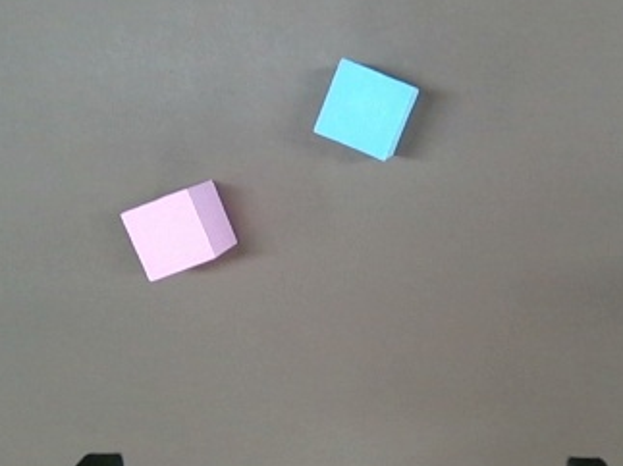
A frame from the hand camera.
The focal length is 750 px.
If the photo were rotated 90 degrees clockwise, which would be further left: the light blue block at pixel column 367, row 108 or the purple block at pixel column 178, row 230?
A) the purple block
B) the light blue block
A) the purple block
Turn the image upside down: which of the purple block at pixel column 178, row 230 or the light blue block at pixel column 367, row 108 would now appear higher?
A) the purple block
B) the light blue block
A) the purple block
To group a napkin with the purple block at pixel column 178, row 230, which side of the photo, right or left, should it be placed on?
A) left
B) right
A) left
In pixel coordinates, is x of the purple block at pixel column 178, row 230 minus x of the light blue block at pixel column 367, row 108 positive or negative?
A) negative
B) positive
A) negative
